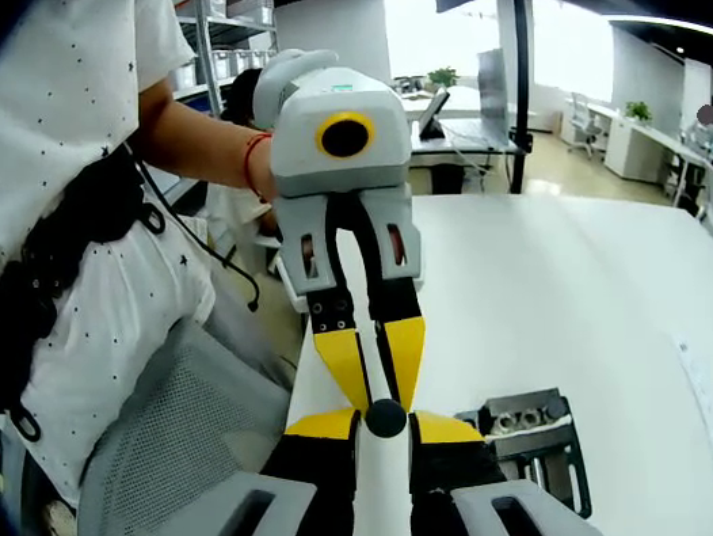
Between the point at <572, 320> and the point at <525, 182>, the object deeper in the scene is the point at <525, 182>.
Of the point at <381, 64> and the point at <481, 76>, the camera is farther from the point at <381, 64>.
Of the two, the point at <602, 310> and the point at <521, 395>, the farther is the point at <602, 310>.
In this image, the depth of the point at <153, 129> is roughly 25.3 centimetres.
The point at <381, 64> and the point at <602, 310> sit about 429.8 centimetres from each other.
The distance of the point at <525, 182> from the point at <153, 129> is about 277.0 centimetres.
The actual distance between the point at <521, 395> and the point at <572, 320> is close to 18.4 centimetres.
